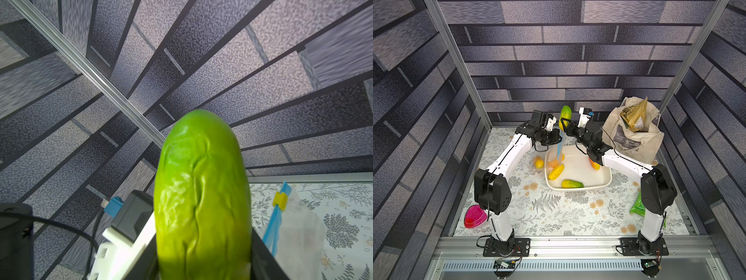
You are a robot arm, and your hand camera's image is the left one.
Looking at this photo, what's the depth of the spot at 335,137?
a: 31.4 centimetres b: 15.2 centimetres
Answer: a
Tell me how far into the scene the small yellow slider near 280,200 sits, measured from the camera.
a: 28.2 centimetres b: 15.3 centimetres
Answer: b
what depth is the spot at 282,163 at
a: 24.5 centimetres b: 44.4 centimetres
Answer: b
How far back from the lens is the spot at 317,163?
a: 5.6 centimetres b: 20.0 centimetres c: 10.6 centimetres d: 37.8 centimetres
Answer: d
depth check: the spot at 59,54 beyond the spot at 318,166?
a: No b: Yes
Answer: b
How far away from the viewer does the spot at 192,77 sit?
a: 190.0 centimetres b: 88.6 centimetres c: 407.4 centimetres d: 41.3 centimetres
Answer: d
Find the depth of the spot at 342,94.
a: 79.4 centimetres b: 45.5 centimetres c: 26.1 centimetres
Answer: c
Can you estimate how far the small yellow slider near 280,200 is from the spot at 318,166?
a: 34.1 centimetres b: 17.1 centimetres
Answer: a
